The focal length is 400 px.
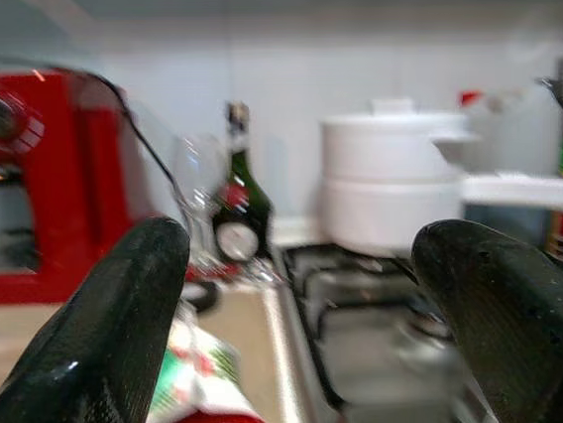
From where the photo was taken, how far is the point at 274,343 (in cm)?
38.4

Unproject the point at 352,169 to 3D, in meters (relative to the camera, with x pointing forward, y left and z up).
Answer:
(0.497, -0.087, 0.052)

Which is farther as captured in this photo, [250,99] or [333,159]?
[250,99]

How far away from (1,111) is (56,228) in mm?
143

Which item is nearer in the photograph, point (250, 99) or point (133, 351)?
point (133, 351)

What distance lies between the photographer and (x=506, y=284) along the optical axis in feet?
0.23

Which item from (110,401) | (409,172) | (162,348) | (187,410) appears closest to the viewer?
(110,401)

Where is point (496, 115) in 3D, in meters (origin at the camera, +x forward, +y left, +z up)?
(0.543, -0.289, 0.129)

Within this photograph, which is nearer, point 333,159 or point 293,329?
point 293,329

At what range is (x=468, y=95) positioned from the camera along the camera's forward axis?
64.9 cm

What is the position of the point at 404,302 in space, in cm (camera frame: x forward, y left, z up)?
(41.3, -12.5, -9.2)

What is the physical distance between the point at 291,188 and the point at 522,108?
35.2 centimetres

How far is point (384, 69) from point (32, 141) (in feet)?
1.77

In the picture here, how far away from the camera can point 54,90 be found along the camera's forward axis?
17.22 inches

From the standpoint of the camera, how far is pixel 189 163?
21.57 inches

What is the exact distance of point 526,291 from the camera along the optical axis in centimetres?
6.6

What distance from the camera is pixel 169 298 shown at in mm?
83

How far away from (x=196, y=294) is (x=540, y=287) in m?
0.44

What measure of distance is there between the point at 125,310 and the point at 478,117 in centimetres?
60.5

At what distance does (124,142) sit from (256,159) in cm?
22.3

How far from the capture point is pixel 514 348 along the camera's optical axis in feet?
0.22

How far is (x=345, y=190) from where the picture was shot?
0.51 m

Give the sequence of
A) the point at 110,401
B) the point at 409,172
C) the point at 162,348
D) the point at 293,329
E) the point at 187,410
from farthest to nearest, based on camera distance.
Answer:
the point at 409,172 → the point at 293,329 → the point at 187,410 → the point at 162,348 → the point at 110,401
